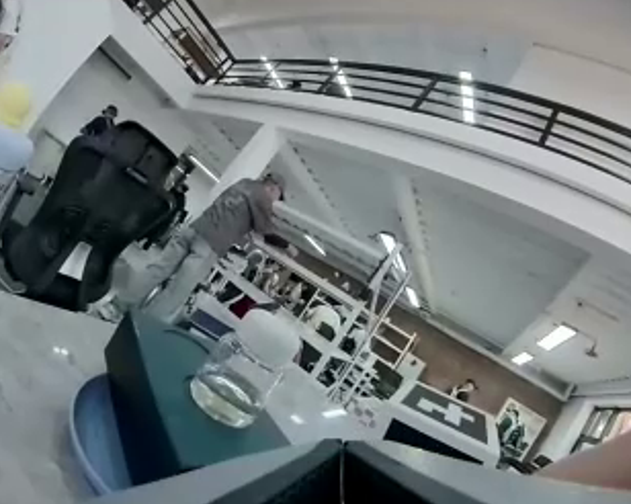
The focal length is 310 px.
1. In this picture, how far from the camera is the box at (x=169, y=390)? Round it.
~0.25 m
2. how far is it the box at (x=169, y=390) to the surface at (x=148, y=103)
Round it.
~5.91 m
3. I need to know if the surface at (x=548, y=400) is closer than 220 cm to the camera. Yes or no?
No
